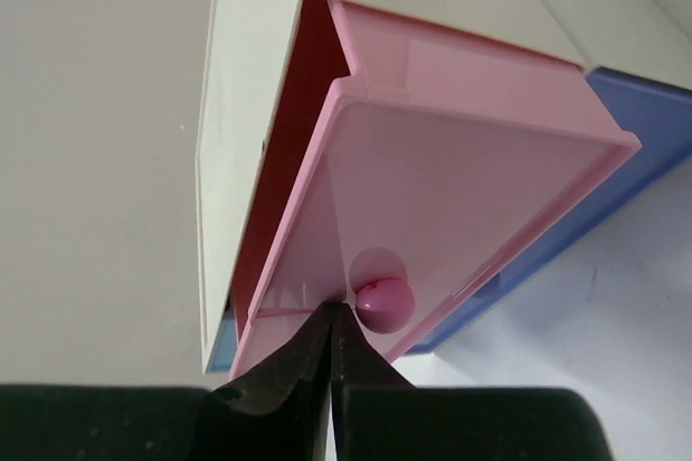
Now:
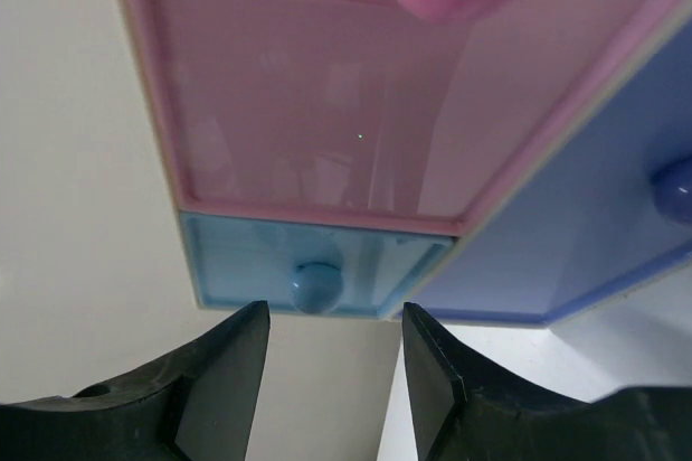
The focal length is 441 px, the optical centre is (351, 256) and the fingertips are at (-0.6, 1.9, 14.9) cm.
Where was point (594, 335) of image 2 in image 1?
[456, 353]
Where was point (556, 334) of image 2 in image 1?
[437, 355]
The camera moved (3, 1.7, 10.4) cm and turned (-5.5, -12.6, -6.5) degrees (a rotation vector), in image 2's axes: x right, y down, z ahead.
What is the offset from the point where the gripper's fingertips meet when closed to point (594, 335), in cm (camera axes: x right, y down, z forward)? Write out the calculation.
Same point in image 1: (456, 353)
Lens distortion: small
Without the rotation = (456, 353) rotated by (5.5, 12.6, 6.5) degrees = (552, 333)
Disparity in x = 552 − 594 = -42 px
Pixels from centre = 552 − 351 = 201 px
Depth = (focal length × move right − pixels from centre × move ahead) / disparity = (441 × 3 − 201 × 10.4) / (-42) = (1323 − 2090.4) / (-42) = -767.4 / (-42) = 18.3 cm
Right of the camera = (x − centre x) × depth / focal length = (594 − 351) × 18.3 / 441 = 10.1 cm
Down from the camera = (y − centre y) × depth / focal length = (335 − 256) × 18.3 / 441 = 3.3 cm
From the fingertips = (right, down, depth) − fingertips = (10.1, 3.3, 18.3) − (-0.6, 1.9, 14.9) = (10.7, 1.4, 3.4) cm
Between the fingers? no
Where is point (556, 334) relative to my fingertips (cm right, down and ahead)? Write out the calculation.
Same point in image 1: (437, 355)
Lens distortion: small, but the parallax is too slight for a reliable depth
Estimated depth ≈ 20.2 cm
Right of the camera = (x − centre x) × depth / focal length = (556 − 351) × 20.2 / 441 = 9.4 cm
Down from the camera = (y − centre y) × depth / focal length = (334 − 256) × 20.2 / 441 = 3.6 cm
From the fingertips = (right, down, depth) − fingertips = (9.4, 3.6, 20.2) − (-0.6, 1.9, 14.9) = (10.0, 1.7, 5.3) cm
Between the fingers? no
